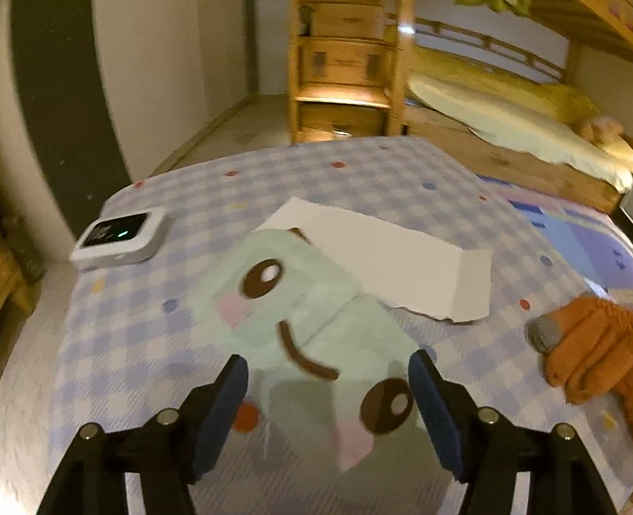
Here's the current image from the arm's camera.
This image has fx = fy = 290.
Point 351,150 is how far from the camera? Roughly 34 cm.
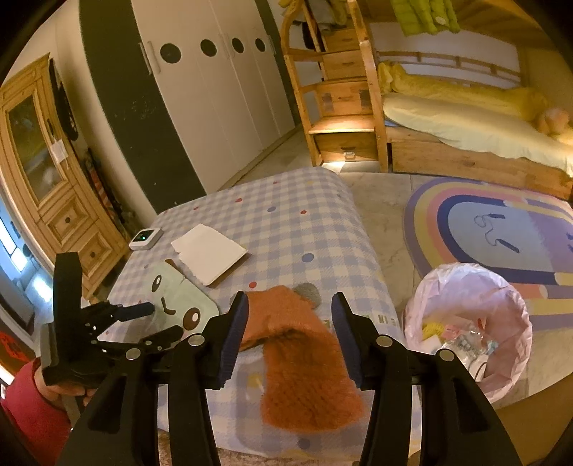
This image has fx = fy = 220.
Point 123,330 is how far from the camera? Roughly 24 cm.
